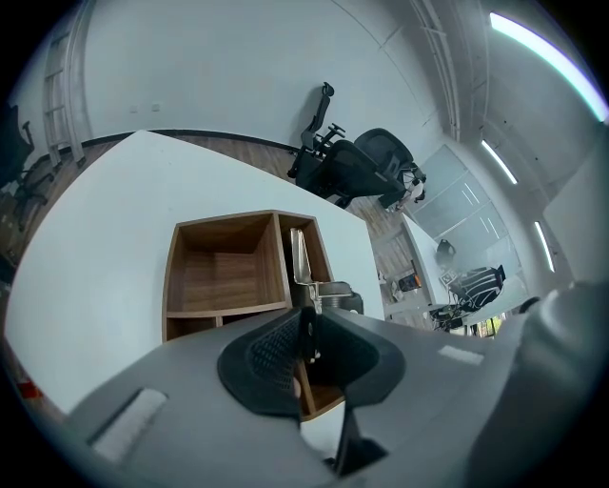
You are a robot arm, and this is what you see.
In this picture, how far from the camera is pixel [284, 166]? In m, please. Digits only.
4.23

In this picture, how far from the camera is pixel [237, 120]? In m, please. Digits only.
3.46

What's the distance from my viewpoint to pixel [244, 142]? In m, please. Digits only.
3.95

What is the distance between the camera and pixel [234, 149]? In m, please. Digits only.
3.58

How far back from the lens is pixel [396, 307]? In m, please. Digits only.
1.55

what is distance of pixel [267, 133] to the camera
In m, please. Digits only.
4.30

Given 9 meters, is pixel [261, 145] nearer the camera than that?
yes

